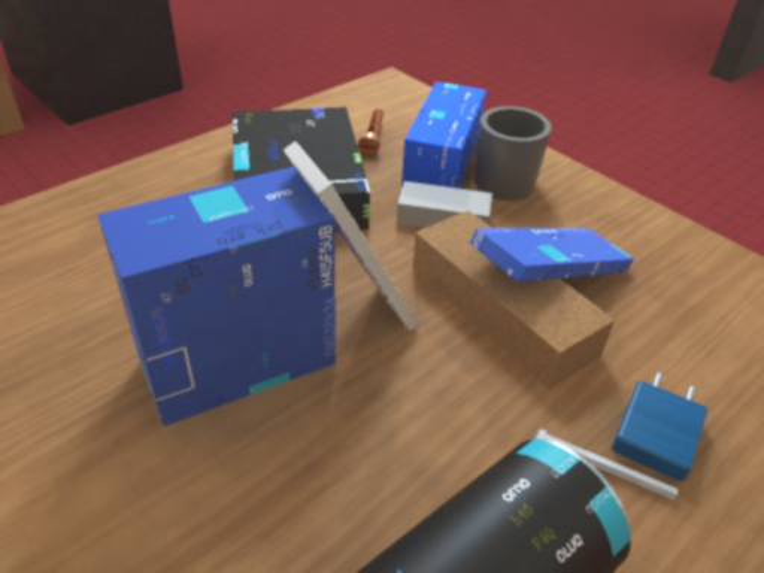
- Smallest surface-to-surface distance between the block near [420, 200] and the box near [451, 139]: 0.6 inches
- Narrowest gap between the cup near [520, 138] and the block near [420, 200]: 0.8 inches
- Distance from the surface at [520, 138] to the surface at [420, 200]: 3.5 inches
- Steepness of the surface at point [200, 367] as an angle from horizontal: 90 deg
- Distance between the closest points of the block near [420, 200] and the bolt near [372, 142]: 2.6 inches
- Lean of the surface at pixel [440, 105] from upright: 90 deg
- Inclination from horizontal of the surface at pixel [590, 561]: 56 deg
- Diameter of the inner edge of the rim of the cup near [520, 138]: 1.8 inches
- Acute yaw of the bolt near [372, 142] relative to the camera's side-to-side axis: 82 deg
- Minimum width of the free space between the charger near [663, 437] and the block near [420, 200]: 6.4 inches
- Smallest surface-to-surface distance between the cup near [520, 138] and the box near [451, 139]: 0.3 inches
